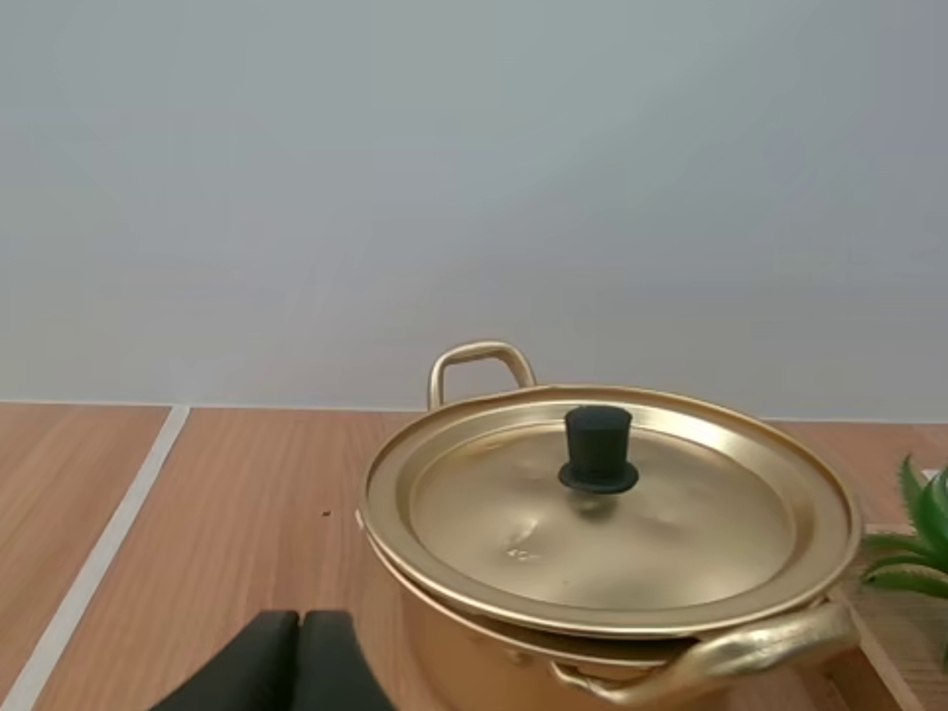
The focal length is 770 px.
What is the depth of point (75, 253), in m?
0.452
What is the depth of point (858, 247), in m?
0.432
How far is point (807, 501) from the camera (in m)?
0.267
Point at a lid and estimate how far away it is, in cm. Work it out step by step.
Location: (645, 515)
Edge pixels: (383, 449), (836, 578)
Span in the image = sqrt((836 - 383)^2 + (578 - 449)^2) = 471 px
Real span: about 16.6 cm
Depth = focal length * real span / span in the image = 770 * 16.6 / 471 = 27.1 cm
